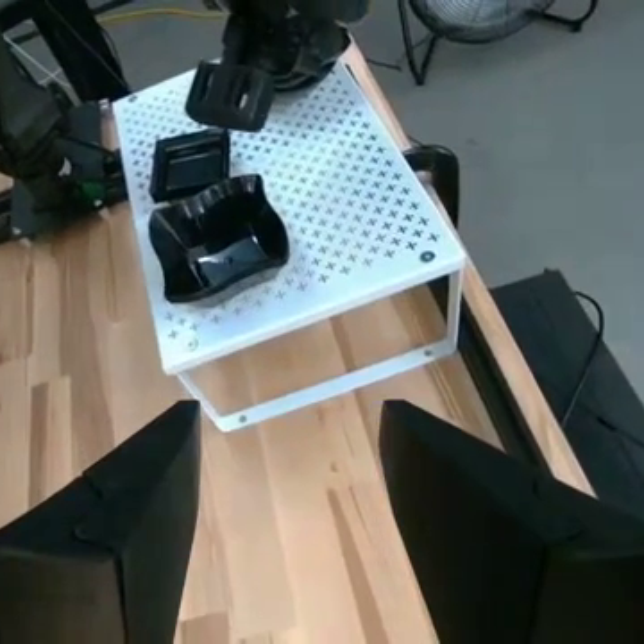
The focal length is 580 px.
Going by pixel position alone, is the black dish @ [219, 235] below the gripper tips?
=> no
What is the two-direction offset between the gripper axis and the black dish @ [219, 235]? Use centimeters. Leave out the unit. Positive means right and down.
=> -3.0, 3.7
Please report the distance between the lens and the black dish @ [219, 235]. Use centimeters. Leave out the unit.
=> 43.7
